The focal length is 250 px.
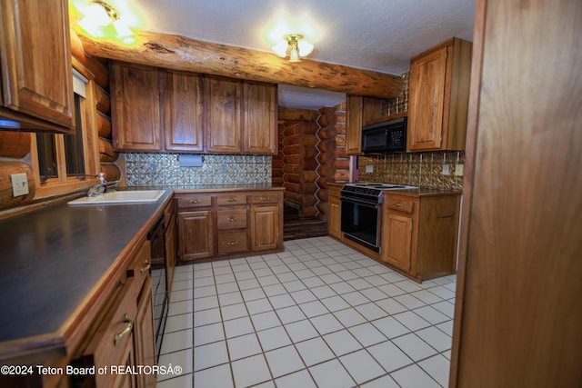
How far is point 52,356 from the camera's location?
41cm

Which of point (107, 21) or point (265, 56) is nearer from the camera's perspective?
point (107, 21)

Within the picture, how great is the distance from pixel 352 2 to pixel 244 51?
121cm

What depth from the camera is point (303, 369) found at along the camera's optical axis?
1.43 meters

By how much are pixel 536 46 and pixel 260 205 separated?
2.76m

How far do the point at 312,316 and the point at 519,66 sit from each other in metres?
1.83

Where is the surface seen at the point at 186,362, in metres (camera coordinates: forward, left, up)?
(1.47, 0.61, -0.98)

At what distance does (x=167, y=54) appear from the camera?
7.95ft

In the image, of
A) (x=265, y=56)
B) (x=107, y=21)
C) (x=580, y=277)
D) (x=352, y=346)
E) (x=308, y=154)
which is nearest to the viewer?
(x=580, y=277)

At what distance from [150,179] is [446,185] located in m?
3.51

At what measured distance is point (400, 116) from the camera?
3020 millimetres

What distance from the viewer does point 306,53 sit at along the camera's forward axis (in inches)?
98.8

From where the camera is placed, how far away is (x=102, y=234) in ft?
3.17

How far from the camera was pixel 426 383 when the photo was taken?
1342mm

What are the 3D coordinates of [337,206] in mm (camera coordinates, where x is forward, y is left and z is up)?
(3768, -696, -189)

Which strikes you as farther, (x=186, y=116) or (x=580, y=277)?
(x=186, y=116)

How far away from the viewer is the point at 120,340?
0.71 metres

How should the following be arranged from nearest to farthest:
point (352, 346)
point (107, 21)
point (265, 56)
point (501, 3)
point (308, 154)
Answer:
point (501, 3) → point (352, 346) → point (107, 21) → point (265, 56) → point (308, 154)

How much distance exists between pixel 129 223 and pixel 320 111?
189 inches

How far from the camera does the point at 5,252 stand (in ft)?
2.56

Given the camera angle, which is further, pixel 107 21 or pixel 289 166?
pixel 289 166

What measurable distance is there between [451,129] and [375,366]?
7.45 feet

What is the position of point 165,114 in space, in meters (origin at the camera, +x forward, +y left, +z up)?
(2.96, 1.47, 0.93)
